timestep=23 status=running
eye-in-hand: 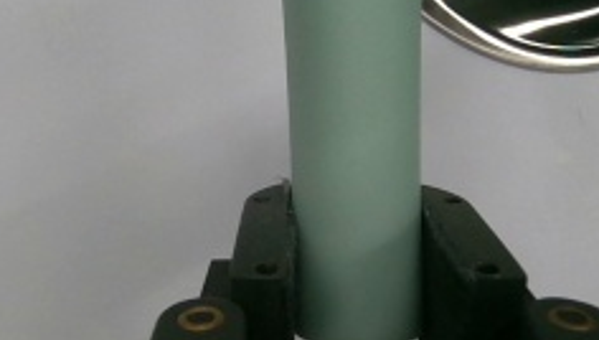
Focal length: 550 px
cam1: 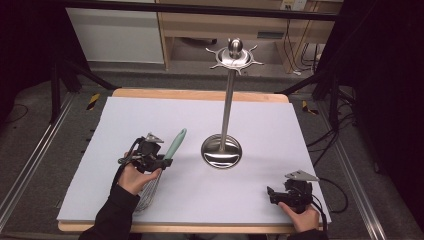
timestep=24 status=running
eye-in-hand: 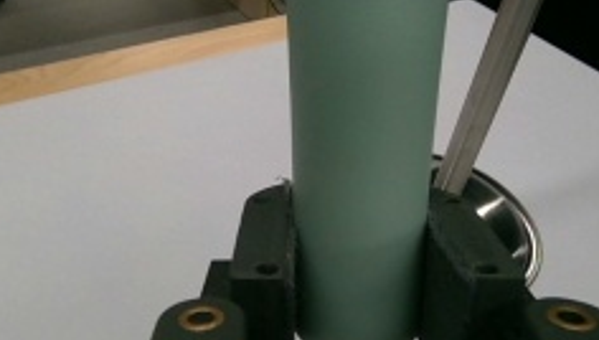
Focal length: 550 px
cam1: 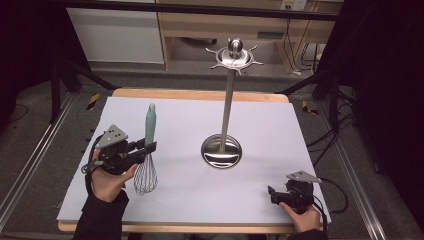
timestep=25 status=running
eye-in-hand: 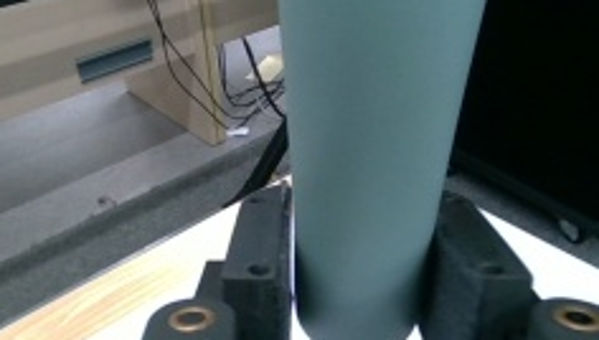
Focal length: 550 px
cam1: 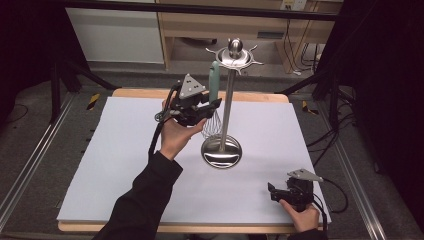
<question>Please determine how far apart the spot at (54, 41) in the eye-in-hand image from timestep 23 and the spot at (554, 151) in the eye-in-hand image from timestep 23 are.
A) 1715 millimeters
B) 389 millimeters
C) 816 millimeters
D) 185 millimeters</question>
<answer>D</answer>
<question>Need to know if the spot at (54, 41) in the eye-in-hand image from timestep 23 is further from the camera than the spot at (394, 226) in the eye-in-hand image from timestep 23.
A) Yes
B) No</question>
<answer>A</answer>
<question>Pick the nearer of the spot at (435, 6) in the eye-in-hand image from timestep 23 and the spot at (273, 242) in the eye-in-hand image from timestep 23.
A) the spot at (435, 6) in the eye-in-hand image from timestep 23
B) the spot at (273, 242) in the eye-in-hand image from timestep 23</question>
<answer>B</answer>
